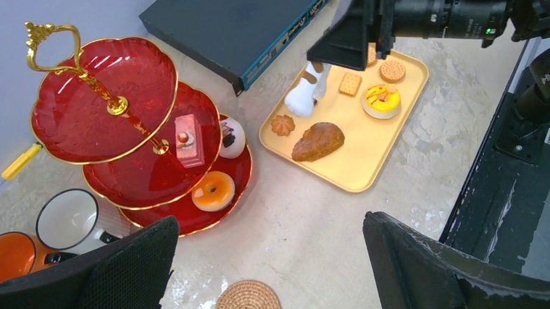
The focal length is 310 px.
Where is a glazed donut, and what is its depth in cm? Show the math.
Location: (214, 189)
Opposite edges: (198, 208), (229, 177)
Span in pixels = sqrt((229 - 198)**2 + (208 - 177)**2) = 44 px
Actual span ~ 6.9 cm
Depth = focal length * actual span / span in pixels = 310 * 6.9 / 44 = 48.6 cm
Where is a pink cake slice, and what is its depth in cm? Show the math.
Location: (190, 156)
Opposite edges: (186, 115), (191, 166)
Span in pixels = sqrt((191 - 186)**2 + (166 - 115)**2) = 51 px
Actual span ~ 7.1 cm
Depth = focal length * actual span / span in pixels = 310 * 7.1 / 51 = 43.2 cm
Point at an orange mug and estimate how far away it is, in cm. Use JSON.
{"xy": [15, 255], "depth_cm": 45.3}
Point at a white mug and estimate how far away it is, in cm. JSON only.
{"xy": [77, 215], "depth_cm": 45.3}
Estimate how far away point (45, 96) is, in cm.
32.9
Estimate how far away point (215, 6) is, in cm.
64.5
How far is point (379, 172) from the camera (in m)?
0.533
